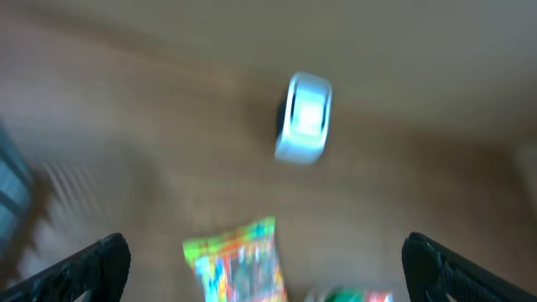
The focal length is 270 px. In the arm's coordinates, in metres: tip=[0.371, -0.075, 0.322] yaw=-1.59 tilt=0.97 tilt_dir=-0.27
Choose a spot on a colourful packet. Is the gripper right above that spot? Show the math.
Colourful packet: at (232, 259)
Going straight down, the gripper lands at: (183, 278)
Gap right in the picture ~ 0.063 m
Gap up in the picture ~ 0.026 m
Picture right, in the arm's axes = (cos(yaw), sin(yaw)) = (cos(-1.59), sin(-1.59)) = (-0.019, -1.000)
Picture up, in the arm's axes = (-sin(yaw), cos(yaw)) = (1.000, -0.019)
Move = gap right * picture right + gap up * picture up = 0.063 * (-0.019, -1.000) + 0.026 * (1.000, -0.019) = (0.025, -0.063) m
Target = tip + move = (0.371, -0.075) + (0.025, -0.063) = (0.396, -0.138) m
Distance to move = sqrt(0.025**2 + (-0.063)**2) = 0.068 m
Lined up (within 0.02 m)? 0.068 >= 0.02, so no
